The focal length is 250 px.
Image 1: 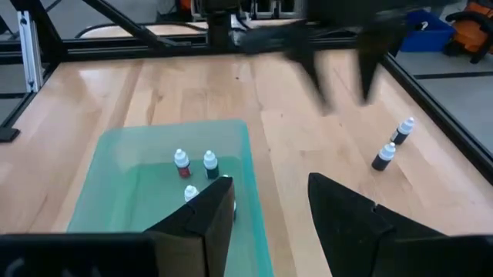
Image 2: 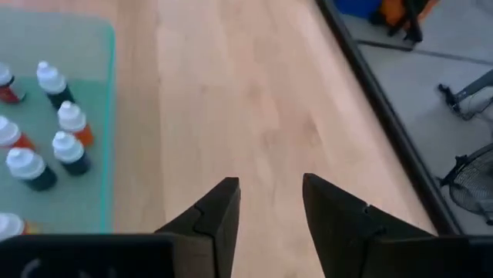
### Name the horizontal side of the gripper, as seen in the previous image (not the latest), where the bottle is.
right

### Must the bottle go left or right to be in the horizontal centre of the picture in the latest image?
right

